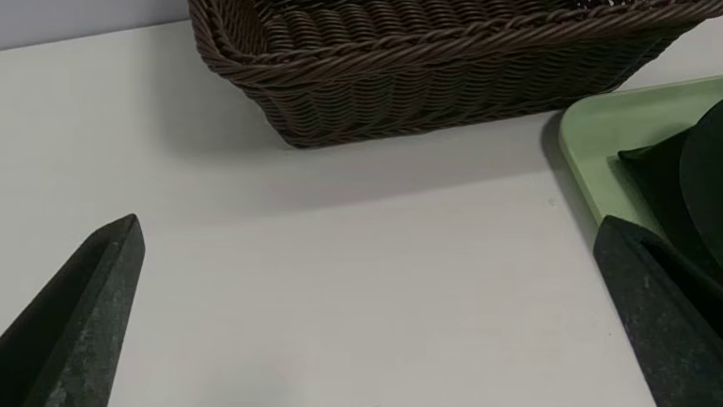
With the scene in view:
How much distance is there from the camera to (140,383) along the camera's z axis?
30.9 cm

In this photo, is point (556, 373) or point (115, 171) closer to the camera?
point (556, 373)

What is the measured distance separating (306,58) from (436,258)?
5.26 inches

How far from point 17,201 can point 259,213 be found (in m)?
0.165

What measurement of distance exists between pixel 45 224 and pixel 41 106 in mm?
112

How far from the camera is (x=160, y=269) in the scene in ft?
1.153

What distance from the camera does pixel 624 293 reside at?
0.115 meters

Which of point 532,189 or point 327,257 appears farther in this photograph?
point 532,189

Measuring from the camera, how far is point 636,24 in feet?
1.049

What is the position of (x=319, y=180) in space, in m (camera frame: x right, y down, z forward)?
(-0.028, -0.014, 0.387)

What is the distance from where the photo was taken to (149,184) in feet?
1.281

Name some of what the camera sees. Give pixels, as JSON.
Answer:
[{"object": "dark basket", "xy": [452, 20]}]

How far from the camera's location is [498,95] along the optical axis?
0.383m

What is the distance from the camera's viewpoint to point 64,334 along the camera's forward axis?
0.082 meters

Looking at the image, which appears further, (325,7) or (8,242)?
(325,7)

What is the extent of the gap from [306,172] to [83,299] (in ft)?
0.999

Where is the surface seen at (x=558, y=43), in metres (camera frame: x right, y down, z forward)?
(0.098, -0.080, 0.319)

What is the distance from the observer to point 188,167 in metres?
0.397
